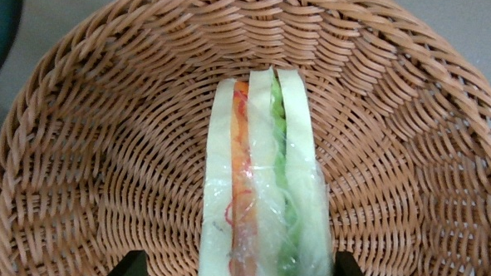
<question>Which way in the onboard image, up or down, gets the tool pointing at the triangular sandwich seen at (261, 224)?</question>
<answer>up</answer>
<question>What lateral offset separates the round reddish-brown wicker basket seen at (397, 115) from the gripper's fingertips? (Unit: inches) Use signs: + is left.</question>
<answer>-3.4</answer>
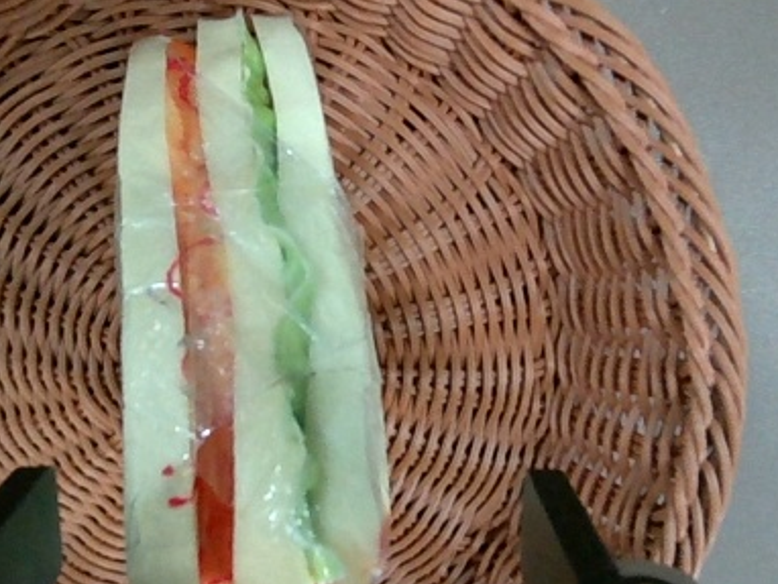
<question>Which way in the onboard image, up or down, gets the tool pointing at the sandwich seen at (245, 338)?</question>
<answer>up</answer>
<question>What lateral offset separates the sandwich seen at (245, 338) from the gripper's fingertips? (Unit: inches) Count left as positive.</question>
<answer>0.4</answer>
